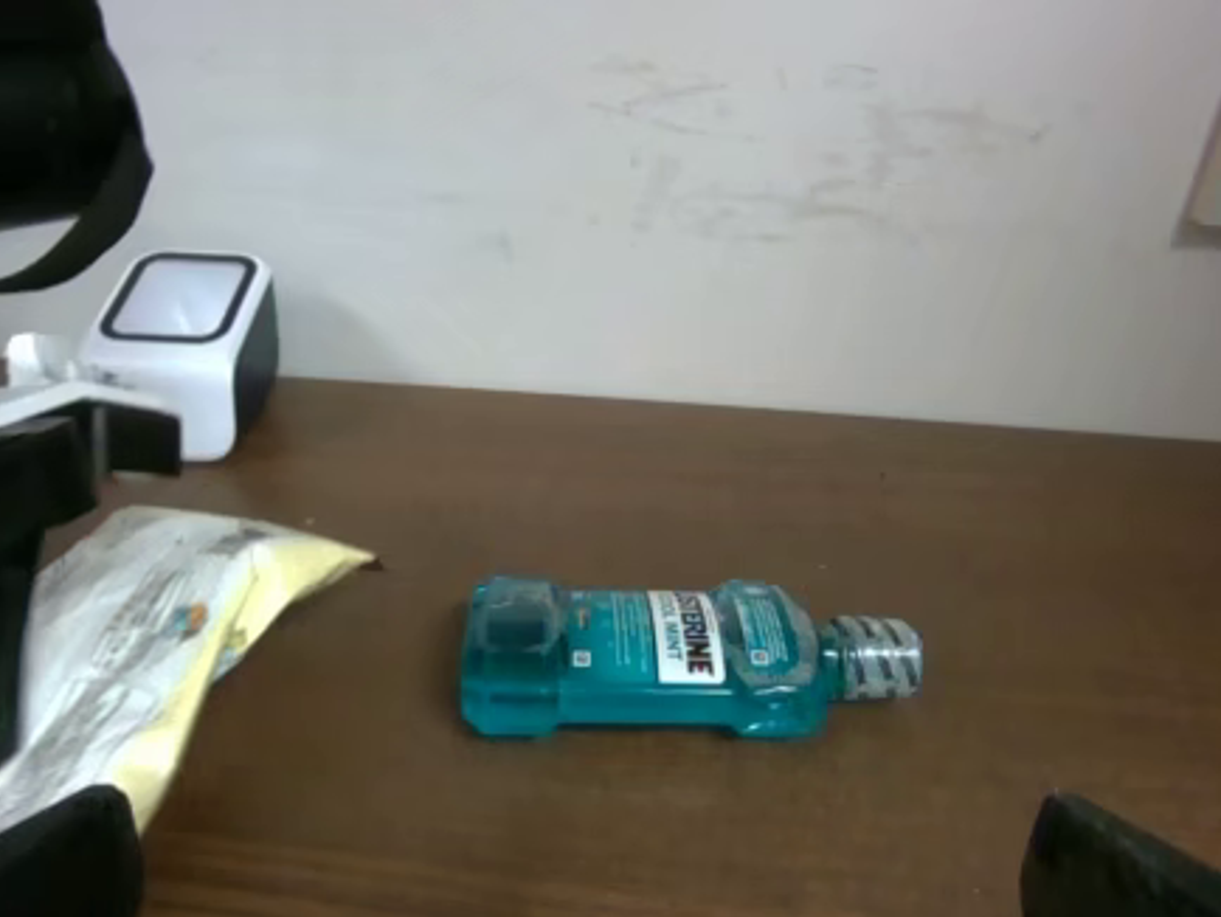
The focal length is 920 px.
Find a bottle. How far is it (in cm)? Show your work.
Location: (718, 659)
Opposite edges: (465, 656), (921, 660)
Size in the image = √((921 - 465)² + (660 - 656)²) = 456 px
Actual size ≈ 17.4 cm
Depth = focal length · actual size / size in the image = 920 · 17.4 / 456 = 35.1 cm
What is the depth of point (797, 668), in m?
0.331
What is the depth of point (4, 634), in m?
0.276
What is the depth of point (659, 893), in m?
0.286
